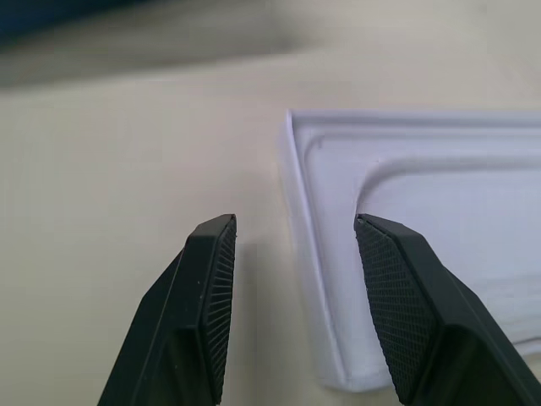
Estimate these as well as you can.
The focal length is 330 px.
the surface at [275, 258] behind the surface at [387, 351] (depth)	0.03 meters.
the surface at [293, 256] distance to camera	0.11 meters.
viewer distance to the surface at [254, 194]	0.11 meters.
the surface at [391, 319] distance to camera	0.07 meters.
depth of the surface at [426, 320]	0.06 meters.
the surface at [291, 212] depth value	0.11 meters.
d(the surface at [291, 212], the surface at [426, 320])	0.06 meters.
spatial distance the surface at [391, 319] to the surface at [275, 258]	0.04 meters.
